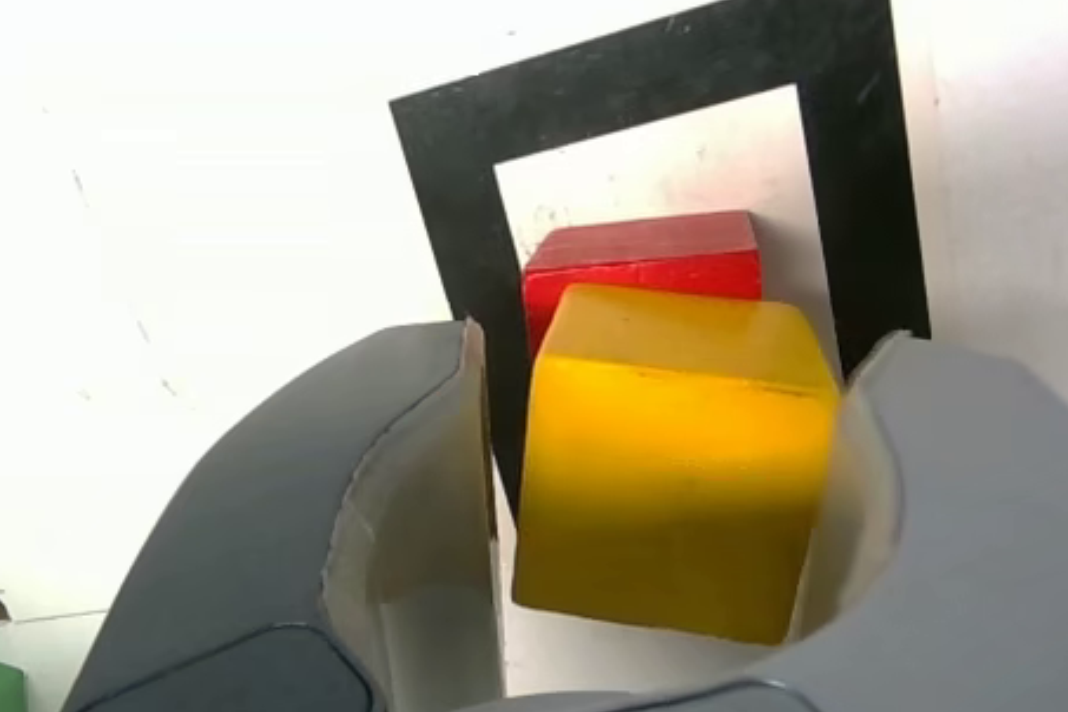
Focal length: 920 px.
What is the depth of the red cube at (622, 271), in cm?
16.1
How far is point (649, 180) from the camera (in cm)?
18.9
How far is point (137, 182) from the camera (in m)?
0.213
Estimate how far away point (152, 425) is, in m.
0.238
